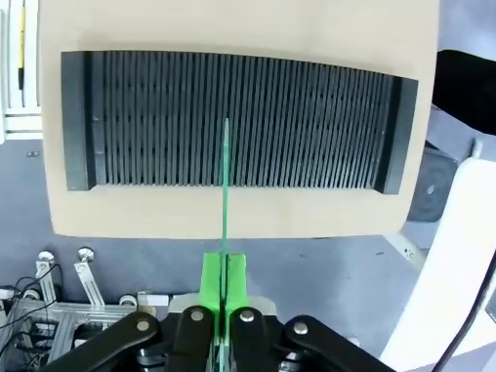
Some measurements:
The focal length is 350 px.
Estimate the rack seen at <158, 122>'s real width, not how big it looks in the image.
17.9 cm
